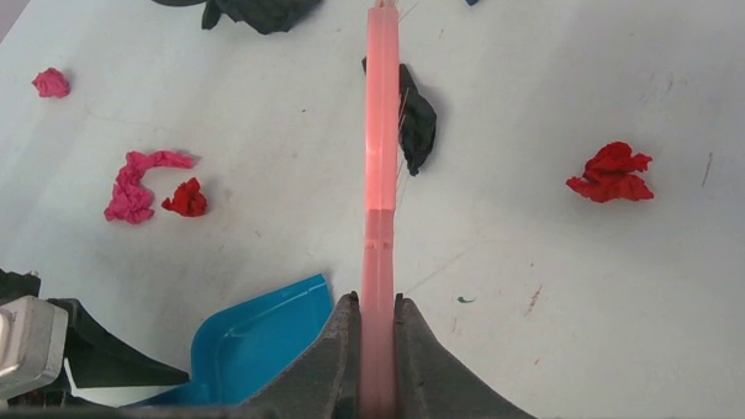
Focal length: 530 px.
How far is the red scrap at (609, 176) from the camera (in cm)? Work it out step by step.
True size ≈ 3.9 cm
Endpoints: (608, 145), (610, 200)
Size in pixels = sqrt((610 - 608)^2 + (200 - 145)^2) = 55 px
Depth = focal length * true size / size in pixels = 530 * 3.9 / 55 = 37.6 cm
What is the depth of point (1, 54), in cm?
70.7
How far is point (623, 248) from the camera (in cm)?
34.5
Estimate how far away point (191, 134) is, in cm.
52.2
